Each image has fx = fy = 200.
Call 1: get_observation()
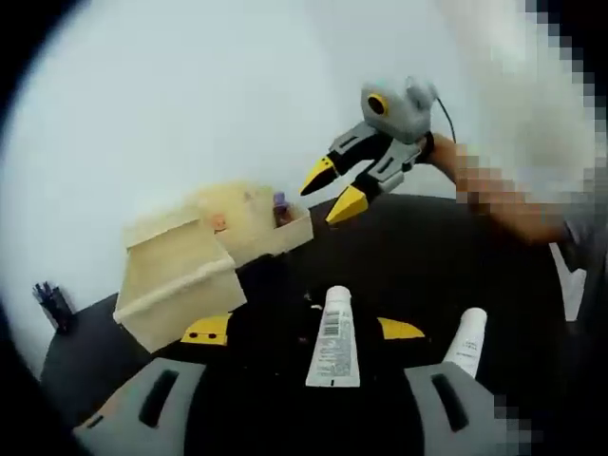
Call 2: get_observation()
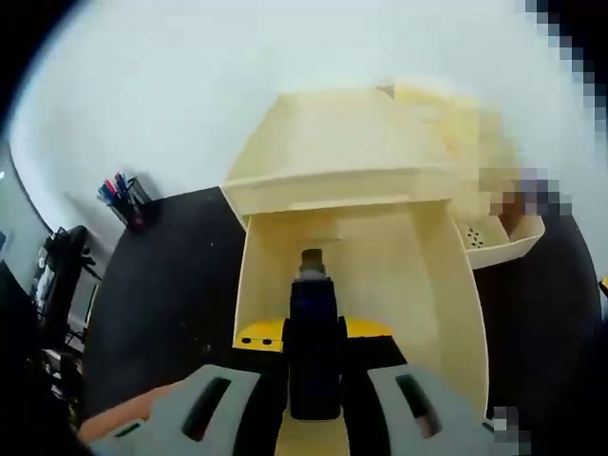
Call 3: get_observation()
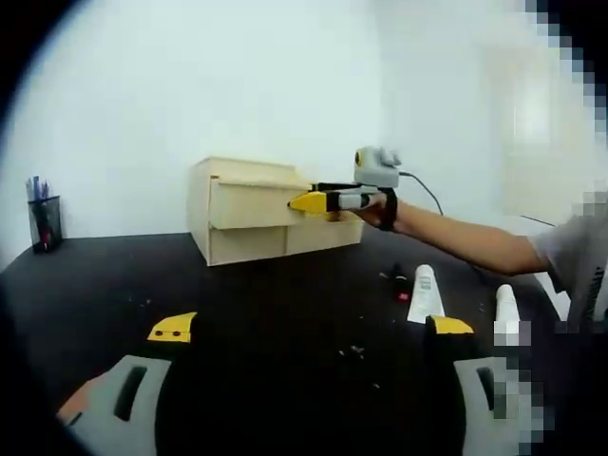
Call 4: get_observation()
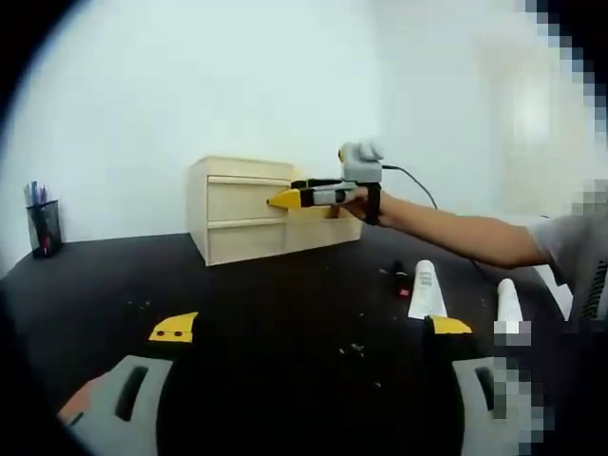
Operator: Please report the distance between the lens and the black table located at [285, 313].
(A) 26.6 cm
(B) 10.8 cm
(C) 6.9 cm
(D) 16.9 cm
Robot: D
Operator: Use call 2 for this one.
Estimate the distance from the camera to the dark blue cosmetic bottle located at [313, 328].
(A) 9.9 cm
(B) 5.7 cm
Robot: A
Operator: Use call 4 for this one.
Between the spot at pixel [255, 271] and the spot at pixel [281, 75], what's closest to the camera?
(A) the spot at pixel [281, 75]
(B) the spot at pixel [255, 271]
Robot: B
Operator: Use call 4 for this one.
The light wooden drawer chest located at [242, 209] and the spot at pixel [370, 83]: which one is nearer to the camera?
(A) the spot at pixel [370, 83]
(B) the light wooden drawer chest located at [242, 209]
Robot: B
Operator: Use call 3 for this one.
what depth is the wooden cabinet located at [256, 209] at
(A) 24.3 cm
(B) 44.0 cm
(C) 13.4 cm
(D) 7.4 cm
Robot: A
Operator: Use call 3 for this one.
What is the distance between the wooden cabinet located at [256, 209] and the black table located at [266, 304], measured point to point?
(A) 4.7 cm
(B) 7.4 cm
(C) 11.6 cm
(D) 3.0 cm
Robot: C
